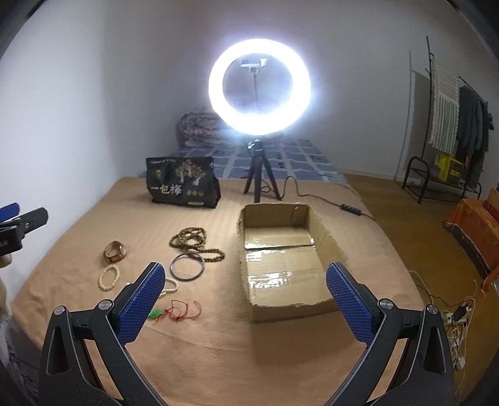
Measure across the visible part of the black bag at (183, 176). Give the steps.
True size ≈ 14.0 cm
Edges: (183, 157), (183, 205)
Apparent size = 205 - 157 = 48 px
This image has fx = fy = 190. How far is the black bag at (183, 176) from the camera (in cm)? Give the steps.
Depth = focal length * true size / apparent size = 190 * 14.0 / 48 = 55.4 cm
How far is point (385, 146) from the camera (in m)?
1.527
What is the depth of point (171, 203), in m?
0.572
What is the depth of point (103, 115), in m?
0.537
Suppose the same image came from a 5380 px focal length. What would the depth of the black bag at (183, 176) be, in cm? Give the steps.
Depth = focal length * true size / apparent size = 5380 * 14.0 / 48 = 1569.2 cm
